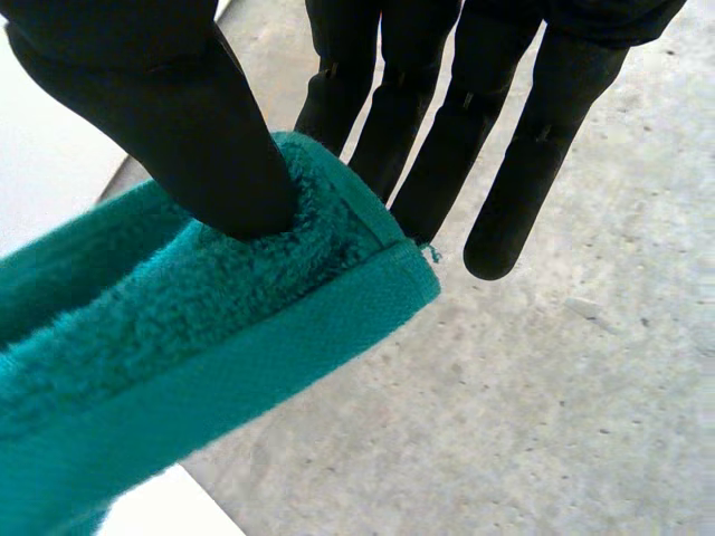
(1) What's the length of the vector from the surface at (382, 453) to the surface at (533, 426)?
Solution: 21.8 centimetres
(2) Pick the nearer of the surface at (279, 24) and the surface at (630, 235).
Solution: the surface at (630, 235)
(3) distance camera the surface at (584, 509)
Solution: 55.9 centimetres
(4) Estimate depth: the surface at (581, 280).
Solution: 61.3 centimetres
(5) What distance is the surface at (507, 125) from the camera at?
Solution: 67.4 centimetres
(6) Quick one: depth of the surface at (382, 453)?
Solution: 65.3 centimetres
